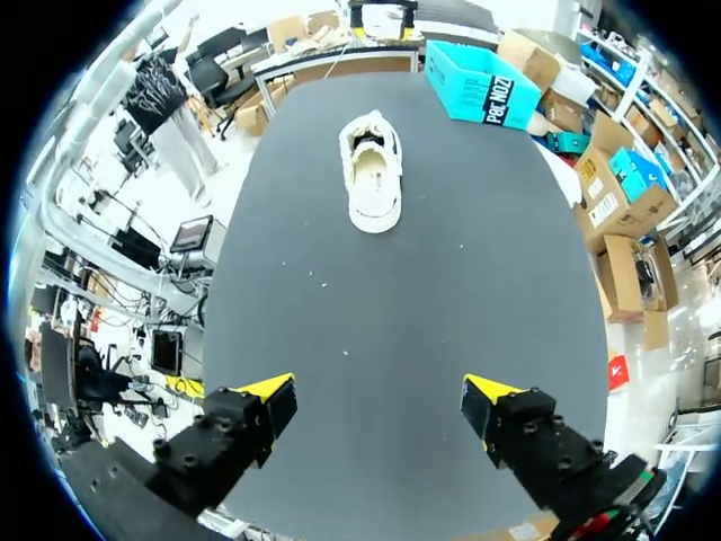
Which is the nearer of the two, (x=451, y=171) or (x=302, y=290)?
(x=302, y=290)

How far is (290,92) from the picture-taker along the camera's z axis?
55.5cm

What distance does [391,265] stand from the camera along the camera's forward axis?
1.086 feet

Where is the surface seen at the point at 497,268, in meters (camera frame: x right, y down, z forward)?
(0.182, -0.029, 0.320)

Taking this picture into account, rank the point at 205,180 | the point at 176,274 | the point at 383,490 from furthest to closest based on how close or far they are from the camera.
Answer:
1. the point at 205,180
2. the point at 176,274
3. the point at 383,490

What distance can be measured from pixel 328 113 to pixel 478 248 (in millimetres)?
497

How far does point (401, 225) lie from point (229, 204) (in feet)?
5.323

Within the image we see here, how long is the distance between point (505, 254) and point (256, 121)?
6.768ft

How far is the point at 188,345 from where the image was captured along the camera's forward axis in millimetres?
786

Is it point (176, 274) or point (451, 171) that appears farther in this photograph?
point (176, 274)

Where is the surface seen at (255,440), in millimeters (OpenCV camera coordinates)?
(-37, 47, 55)

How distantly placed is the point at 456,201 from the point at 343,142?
20.5 centimetres

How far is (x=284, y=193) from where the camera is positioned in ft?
1.283

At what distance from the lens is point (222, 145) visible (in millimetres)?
1675

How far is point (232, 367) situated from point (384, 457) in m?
0.250

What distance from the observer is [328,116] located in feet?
1.542

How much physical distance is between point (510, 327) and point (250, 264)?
1.341 feet

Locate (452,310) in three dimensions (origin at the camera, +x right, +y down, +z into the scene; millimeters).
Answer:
(103, 30, 305)

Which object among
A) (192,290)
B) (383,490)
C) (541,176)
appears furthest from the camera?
(192,290)

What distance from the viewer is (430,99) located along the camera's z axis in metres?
0.481

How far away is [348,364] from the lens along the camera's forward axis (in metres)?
0.291

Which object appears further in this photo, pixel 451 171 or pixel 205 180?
pixel 205 180

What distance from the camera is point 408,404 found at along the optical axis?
271mm
